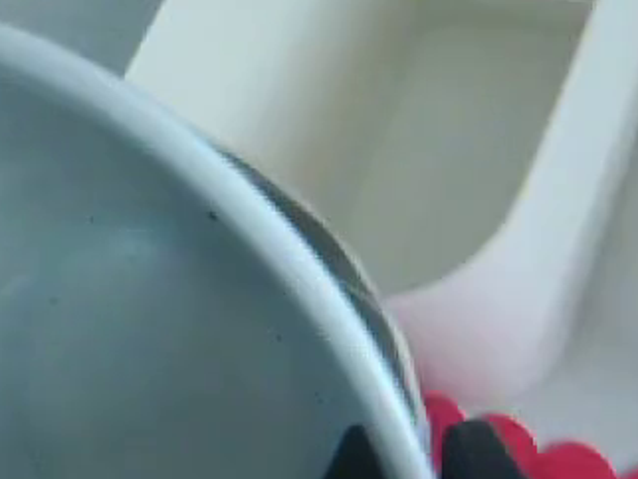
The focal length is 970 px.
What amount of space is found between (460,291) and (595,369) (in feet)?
0.444

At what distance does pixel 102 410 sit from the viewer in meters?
0.153

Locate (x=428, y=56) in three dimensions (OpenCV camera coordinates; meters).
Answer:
(0.059, -0.099, 0.524)

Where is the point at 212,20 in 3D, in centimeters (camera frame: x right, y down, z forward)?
(-4.5, -9.4, 42.5)

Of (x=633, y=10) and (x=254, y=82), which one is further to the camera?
(x=254, y=82)

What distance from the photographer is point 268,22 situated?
0.451 m

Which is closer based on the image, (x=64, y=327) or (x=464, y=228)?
(x=64, y=327)

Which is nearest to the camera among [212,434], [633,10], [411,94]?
[212,434]

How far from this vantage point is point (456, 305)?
0.318 m

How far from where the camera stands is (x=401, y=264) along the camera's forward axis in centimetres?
47.7

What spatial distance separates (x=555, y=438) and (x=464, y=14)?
23.9cm

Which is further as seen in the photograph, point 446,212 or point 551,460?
point 446,212

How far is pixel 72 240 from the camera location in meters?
0.145

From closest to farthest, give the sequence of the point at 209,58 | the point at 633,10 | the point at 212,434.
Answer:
the point at 212,434, the point at 633,10, the point at 209,58

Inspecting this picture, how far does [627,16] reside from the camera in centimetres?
36.5

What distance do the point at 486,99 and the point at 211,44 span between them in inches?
5.92

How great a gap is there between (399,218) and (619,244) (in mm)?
111

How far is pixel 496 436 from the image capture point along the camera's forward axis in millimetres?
110

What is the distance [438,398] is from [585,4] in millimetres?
220

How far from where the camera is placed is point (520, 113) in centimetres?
48.6

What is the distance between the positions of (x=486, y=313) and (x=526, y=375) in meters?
0.084

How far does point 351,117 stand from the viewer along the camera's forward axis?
517 millimetres

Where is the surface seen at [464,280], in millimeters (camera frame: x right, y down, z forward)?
(46, 13, 303)
